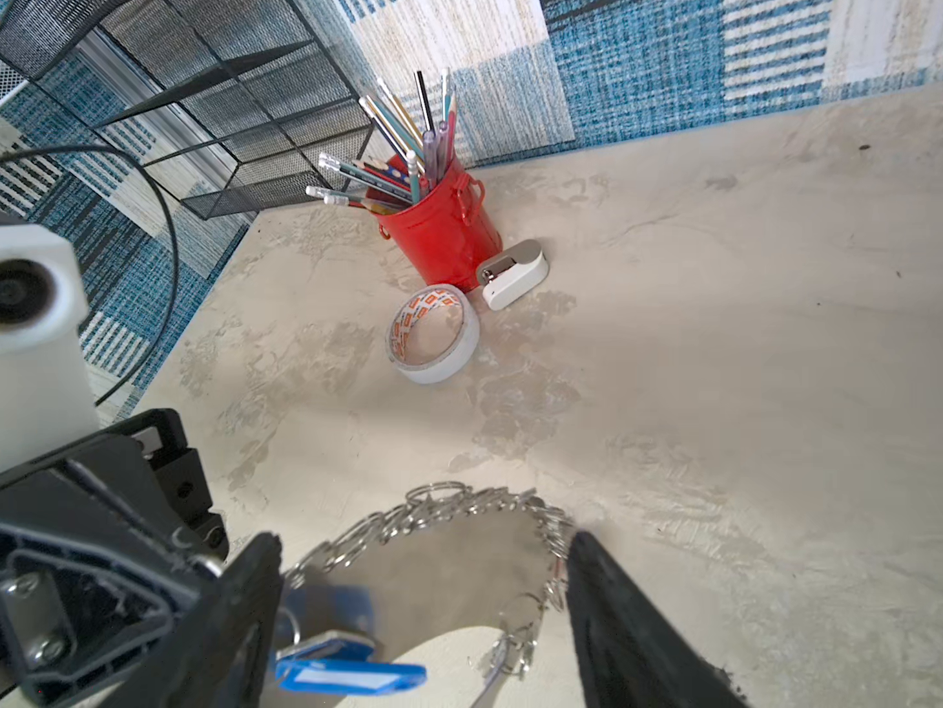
Should the end effector go left or right so it's aligned with the red pencil cup? Use a full sentence.
To center on the red pencil cup, the arm must translate right.
From fingertips to the white stapler, what's the distance in cm? Use a full sentence.
The Euclidean distance from the gripper fingertips to the white stapler is 32.5 centimeters.
Give me the depth of the red pencil cup. Report lengths in cm. Use a full sentence.
The camera's distance to the red pencil cup comes out to 39.7 centimeters.
